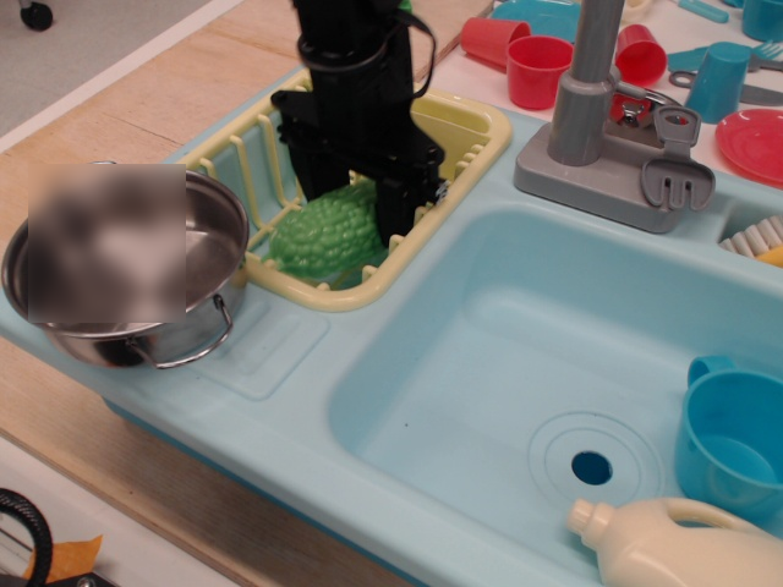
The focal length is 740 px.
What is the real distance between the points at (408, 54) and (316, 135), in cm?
6.4
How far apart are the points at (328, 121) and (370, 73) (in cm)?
3.6
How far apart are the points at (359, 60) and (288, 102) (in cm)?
6.8
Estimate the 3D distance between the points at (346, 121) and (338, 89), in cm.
1.7
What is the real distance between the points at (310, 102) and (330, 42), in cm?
5.6
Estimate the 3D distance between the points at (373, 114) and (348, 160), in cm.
3.7
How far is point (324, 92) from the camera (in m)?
0.341
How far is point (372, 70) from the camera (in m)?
0.331
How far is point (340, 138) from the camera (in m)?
0.355
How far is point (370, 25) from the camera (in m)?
0.314
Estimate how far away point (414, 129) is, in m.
0.353
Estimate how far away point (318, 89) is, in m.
0.343
